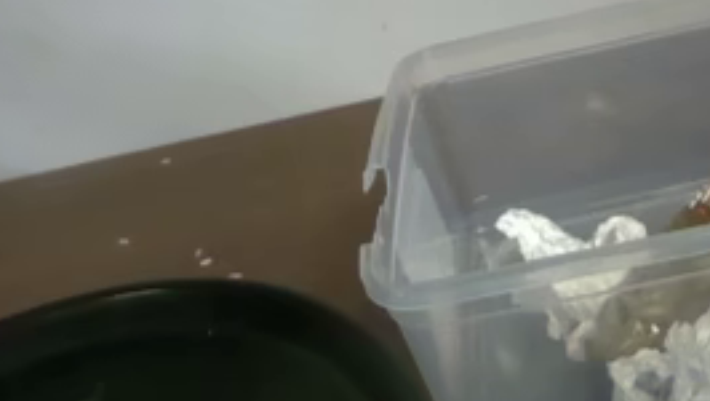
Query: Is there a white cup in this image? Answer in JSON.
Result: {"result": false}
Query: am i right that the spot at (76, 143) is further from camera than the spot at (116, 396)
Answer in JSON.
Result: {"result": true}
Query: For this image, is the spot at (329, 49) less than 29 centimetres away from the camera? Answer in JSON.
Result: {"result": false}
